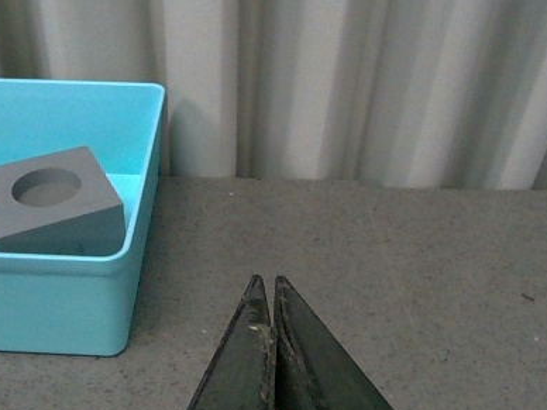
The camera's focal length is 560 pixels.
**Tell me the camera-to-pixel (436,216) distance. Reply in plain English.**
That's 55.7 cm.

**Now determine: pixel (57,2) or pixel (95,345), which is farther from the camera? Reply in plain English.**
Pixel (57,2) is further.

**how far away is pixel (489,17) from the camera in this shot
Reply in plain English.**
It's roughly 51.2 cm from the lens.

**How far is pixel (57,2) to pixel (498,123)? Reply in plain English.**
Looks like 44.8 cm.

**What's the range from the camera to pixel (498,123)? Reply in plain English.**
Roughly 59.6 cm from the viewpoint.

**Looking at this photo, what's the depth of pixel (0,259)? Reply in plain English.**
I'd estimate 31.5 cm.

